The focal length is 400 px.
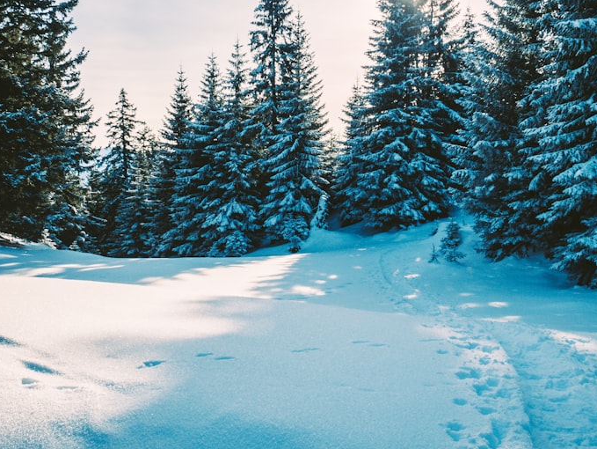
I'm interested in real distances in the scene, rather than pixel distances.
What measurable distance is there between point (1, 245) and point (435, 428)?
14.7m

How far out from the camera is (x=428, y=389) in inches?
173

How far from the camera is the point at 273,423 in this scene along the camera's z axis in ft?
11.2

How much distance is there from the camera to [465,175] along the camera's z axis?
13.6 m

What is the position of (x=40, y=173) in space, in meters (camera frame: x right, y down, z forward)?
(-8.39, -1.71, 13.02)

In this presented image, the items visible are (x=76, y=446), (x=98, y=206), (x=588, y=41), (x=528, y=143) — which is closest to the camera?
(x=76, y=446)

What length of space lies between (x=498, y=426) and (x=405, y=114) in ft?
62.6

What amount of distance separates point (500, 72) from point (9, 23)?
17.0 metres

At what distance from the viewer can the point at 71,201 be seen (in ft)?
53.5

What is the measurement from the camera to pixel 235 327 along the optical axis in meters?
5.80

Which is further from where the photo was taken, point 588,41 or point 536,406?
point 588,41

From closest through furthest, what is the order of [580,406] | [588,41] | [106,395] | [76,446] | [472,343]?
[76,446], [106,395], [580,406], [472,343], [588,41]

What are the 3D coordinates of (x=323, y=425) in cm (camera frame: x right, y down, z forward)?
(22, 165, 347)

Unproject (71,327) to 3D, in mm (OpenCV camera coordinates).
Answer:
(-2733, 1219, 4994)

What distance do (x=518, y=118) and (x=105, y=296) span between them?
43.9ft

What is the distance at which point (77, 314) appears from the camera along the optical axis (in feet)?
18.2

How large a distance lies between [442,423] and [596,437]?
1733mm

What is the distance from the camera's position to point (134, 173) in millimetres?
39188

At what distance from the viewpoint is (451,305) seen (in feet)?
32.0

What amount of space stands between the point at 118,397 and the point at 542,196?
40.6ft

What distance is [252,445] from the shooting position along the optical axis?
124 inches

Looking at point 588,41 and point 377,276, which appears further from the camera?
point 377,276

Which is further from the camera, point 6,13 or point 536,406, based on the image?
point 6,13
